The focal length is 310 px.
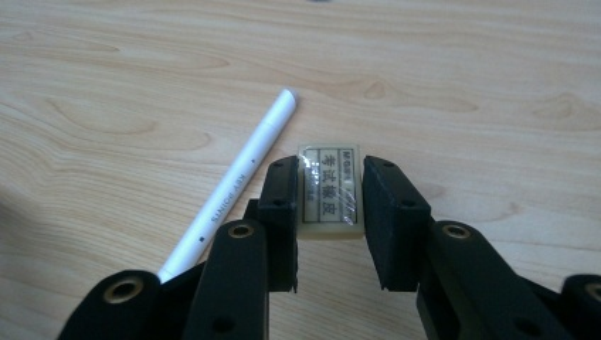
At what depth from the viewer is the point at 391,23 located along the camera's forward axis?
219 mm

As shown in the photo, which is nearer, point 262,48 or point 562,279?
point 562,279

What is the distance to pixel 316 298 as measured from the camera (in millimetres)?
137

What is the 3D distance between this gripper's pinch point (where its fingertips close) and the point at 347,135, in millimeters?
72

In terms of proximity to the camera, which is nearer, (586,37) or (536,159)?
(536,159)

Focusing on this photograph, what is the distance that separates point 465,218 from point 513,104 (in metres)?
0.079

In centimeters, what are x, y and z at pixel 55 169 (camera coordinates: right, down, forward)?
(-15.3, 0.0, 19.1)

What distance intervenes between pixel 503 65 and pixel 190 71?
0.206 m

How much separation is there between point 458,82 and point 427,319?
0.526 ft

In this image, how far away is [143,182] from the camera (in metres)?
0.179

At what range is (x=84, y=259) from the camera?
0.160 meters

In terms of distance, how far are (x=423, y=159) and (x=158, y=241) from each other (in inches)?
5.74

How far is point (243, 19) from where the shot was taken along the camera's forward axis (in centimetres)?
24.2

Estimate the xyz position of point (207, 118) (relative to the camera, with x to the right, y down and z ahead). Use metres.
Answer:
(-0.059, -0.033, 0.196)

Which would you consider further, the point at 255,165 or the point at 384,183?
the point at 255,165

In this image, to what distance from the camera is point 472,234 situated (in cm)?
7.0

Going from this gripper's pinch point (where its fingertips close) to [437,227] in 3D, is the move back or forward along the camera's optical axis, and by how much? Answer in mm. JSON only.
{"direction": "back", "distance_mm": 40}

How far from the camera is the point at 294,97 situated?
0.196 meters

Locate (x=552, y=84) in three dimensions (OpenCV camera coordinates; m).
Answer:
(0.146, -0.049, 0.177)

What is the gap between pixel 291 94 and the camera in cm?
18.4

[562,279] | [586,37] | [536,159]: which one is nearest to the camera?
[562,279]

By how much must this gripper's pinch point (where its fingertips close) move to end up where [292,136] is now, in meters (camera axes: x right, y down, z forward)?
(-0.013, -0.026, 0.069)

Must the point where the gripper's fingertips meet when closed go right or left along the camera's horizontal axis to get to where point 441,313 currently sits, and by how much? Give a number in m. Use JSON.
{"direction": "right", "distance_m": 0.021}

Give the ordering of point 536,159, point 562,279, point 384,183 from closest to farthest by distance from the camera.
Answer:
point 384,183 → point 562,279 → point 536,159

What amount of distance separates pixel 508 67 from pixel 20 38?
38.1cm

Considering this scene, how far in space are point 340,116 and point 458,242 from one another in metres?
0.126

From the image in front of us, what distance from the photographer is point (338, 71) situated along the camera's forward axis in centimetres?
20.2
